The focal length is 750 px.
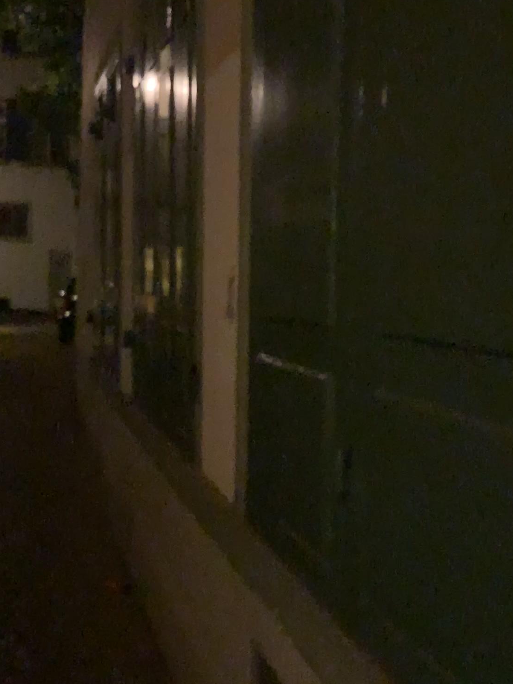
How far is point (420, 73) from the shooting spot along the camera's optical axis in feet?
3.83

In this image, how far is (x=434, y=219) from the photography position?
113 cm

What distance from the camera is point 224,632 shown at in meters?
2.30

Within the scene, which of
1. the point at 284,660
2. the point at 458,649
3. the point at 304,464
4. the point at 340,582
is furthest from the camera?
the point at 284,660

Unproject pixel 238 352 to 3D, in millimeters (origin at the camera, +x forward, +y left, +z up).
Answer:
(2188, 51, -31)

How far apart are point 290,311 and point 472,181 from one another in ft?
2.50

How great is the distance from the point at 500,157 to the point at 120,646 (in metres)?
2.78

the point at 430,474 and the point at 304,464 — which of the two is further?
the point at 304,464

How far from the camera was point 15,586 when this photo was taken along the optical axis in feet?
12.3

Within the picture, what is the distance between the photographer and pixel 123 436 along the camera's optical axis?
446cm

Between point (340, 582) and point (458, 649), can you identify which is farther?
point (340, 582)

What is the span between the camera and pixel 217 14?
7.60ft

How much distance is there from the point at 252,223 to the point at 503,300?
1111 mm

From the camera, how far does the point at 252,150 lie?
201 cm

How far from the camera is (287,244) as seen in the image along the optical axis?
175 cm

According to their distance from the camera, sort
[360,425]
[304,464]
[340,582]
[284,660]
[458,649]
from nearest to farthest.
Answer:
[458,649] → [360,425] → [340,582] → [304,464] → [284,660]

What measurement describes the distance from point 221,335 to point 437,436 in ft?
4.06

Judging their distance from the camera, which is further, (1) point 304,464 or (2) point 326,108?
(1) point 304,464

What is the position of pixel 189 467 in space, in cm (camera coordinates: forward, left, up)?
(281, 25, -46)

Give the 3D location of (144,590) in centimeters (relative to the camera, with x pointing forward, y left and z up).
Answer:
(342, 50, -110)

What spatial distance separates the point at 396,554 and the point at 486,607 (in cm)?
25

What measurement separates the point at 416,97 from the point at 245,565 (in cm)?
138

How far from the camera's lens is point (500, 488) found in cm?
100
